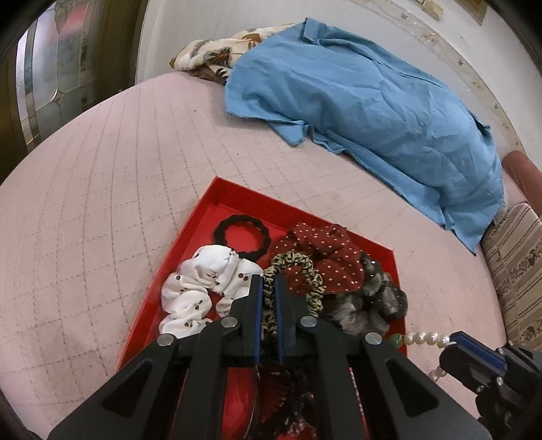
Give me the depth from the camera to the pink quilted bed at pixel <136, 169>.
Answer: Roughly 8.7 in from the viewpoint.
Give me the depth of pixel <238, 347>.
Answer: Roughly 2.7 in from the viewpoint.
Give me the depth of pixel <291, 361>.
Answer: Roughly 2.5 in from the viewpoint.
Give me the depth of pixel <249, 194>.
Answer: Roughly 8.4 in from the viewpoint.
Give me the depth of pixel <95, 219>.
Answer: Roughly 6.4 in from the viewpoint.
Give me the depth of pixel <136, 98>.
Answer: Roughly 13.3 in from the viewpoint.
